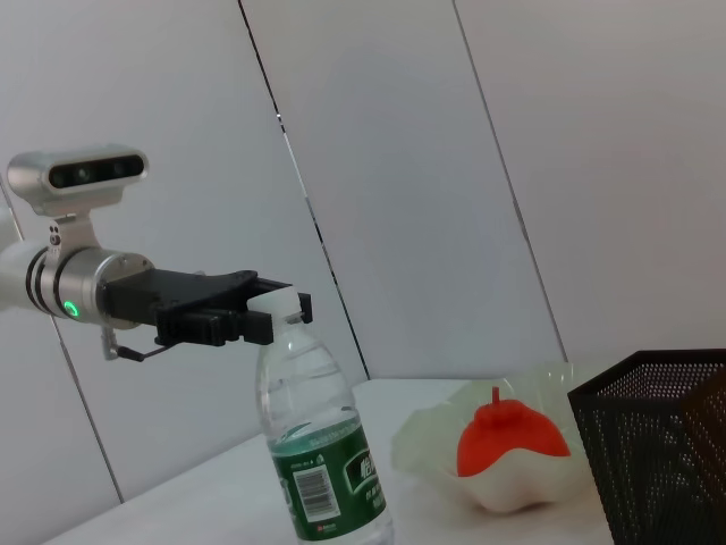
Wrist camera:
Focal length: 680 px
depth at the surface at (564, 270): 30 inches
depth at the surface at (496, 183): 31 inches
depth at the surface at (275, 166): 42 inches
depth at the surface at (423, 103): 33 inches
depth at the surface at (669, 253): 26 inches
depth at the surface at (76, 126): 36 inches
